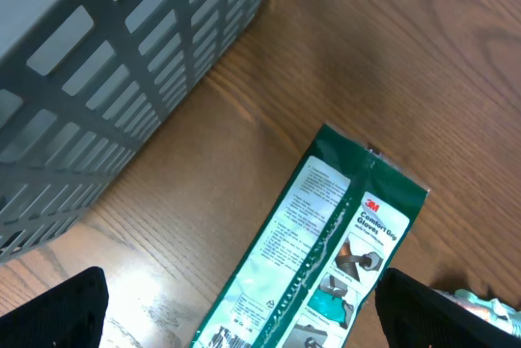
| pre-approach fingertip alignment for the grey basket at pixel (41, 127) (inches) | 3.1 to the left, 1.4 up |
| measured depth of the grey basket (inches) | 4.9 |
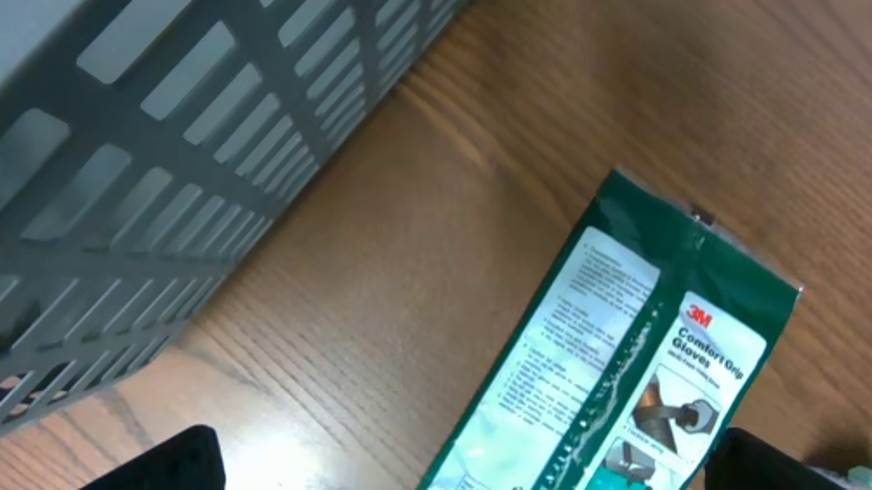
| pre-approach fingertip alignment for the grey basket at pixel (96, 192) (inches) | 3.3 to the left, 1.2 up |
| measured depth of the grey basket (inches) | 5.0 |
